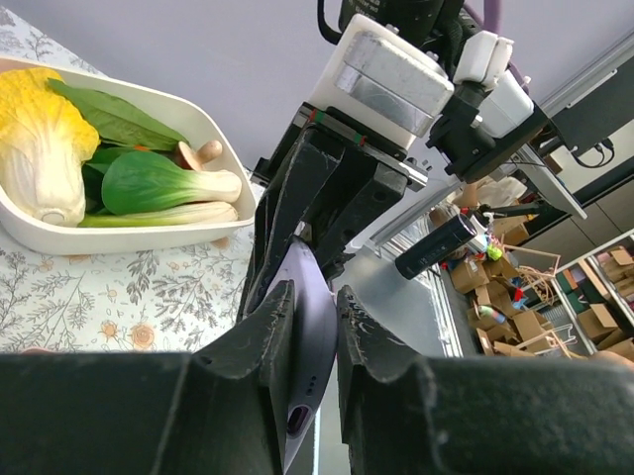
<question>depth of pixel (483, 308)</question>
<answer>~3159 mm</answer>
<question>Pixel (10, 172) farther than pixel (359, 93) by?</question>
<answer>~245 mm</answer>
<question>Depth estimate for pixel (57, 322), please.</question>
<answer>~412 mm</answer>
<question>depth from camera for pixel (37, 210)</question>
<answer>~387 mm</answer>
<question>distance from pixel (57, 322) to pixel (60, 323)?</question>
<answer>~3 mm</answer>
<question>Is pixel (293, 196) farther from the camera than pixel (60, 323)?</question>
<answer>nope</answer>
<question>What's the length of the vector from pixel (293, 196) to pixel (37, 210)?</question>
<answer>~324 mm</answer>
<question>What's the length of the vector from pixel (359, 93) to pixel (10, 172)?</question>
<answer>~414 mm</answer>
